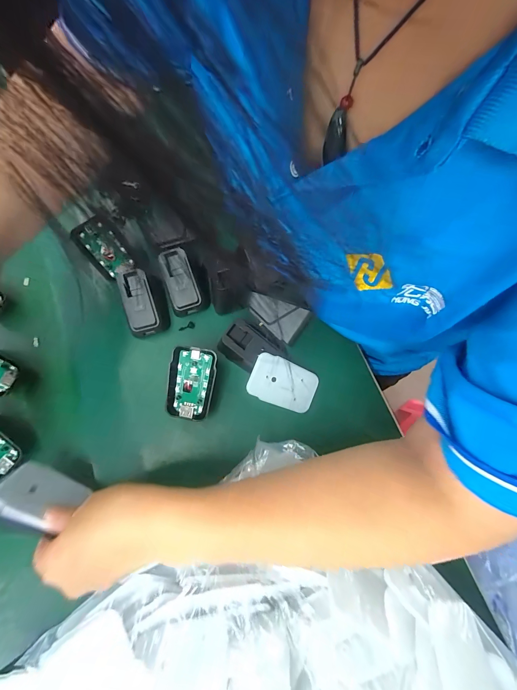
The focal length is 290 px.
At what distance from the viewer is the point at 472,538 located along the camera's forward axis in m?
0.156

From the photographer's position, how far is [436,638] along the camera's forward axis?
0.190 m

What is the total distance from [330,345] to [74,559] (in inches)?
10.81

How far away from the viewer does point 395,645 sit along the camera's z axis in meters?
0.189

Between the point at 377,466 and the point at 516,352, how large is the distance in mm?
105

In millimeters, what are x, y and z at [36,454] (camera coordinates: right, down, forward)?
(-221, 109, 288)

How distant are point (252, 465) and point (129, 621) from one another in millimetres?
142

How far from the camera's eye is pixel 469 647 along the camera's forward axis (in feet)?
0.636

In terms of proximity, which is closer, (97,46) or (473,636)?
(473,636)

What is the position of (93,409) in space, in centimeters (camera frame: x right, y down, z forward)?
(-17.9, 7.0, 31.3)

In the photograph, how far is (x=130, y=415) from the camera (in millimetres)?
318

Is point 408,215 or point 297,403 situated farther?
point 297,403

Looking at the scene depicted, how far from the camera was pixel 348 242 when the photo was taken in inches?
6.89

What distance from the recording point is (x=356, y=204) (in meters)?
0.165

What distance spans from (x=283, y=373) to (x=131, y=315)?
170mm

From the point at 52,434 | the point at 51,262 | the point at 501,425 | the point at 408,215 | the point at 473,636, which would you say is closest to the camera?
the point at 501,425

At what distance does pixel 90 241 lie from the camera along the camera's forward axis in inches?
12.41

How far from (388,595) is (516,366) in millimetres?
185

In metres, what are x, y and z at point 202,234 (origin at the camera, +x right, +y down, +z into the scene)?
(-0.064, -0.125, 0.326)

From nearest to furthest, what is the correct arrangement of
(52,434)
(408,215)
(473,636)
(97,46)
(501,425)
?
1. (501,425)
2. (408,215)
3. (473,636)
4. (97,46)
5. (52,434)

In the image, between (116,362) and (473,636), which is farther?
(116,362)

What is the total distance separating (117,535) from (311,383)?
0.654ft

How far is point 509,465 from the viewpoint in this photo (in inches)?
5.25
